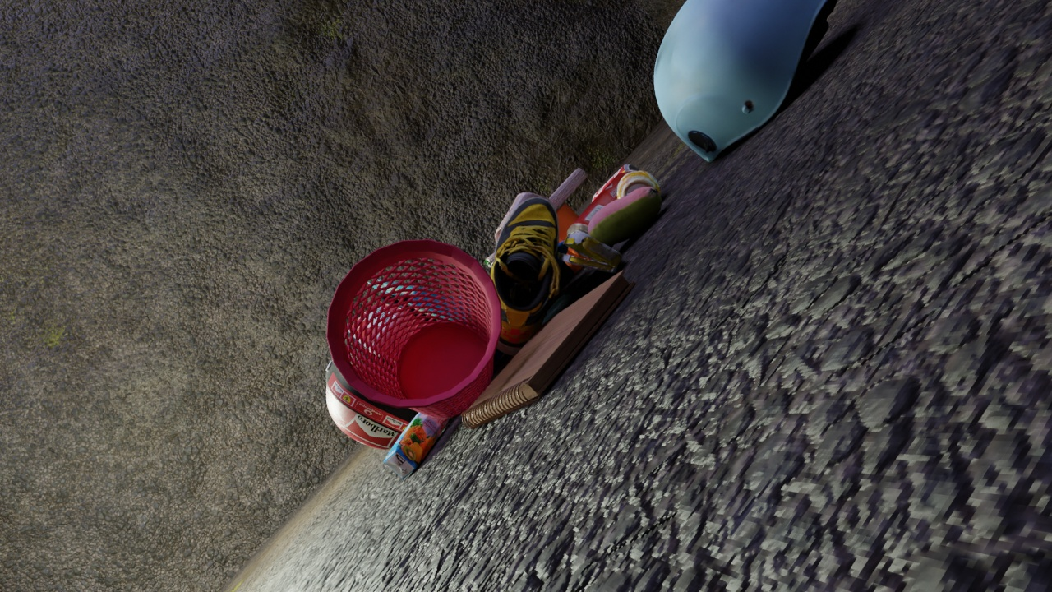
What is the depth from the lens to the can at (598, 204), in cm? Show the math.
Opposite edges: (634, 167), (564, 242)
True size across the view ≈ 16.5 cm
Apparent size = √((634 − 564)² + (242 − 167)²) = 103 px
Focal length ≈ 750 px
Depth = focal length × true size ÷ apparent size = 750 × 16.5 ÷ 103 = 120.1 cm
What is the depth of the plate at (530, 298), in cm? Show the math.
Opposite edges: (514, 236), (514, 353)
True size across the view ≈ 17.6 cm
Apparent size = 353 − 236 = 117 px
Depth = focal length × true size ÷ apparent size = 750 × 17.6 ÷ 117 = 112.8 cm
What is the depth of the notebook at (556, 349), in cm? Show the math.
Opposite edges: (622, 271), (479, 425)
True size across the view ≈ 22.2 cm
Apparent size = √((622 − 479)² + (425 − 271)²) = 210 px
Depth = focal length × true size ÷ apparent size = 750 × 22.2 ÷ 210 = 79.3 cm
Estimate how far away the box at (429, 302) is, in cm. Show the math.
Opposite edges: (354, 301), (487, 308)
True size across the view ≈ 19.8 cm
Apparent size = √((487 − 354)² + (308 − 301)²) = 133 px
Depth = focal length × true size ÷ apparent size = 750 × 19.8 ÷ 133 = 111.7 cm
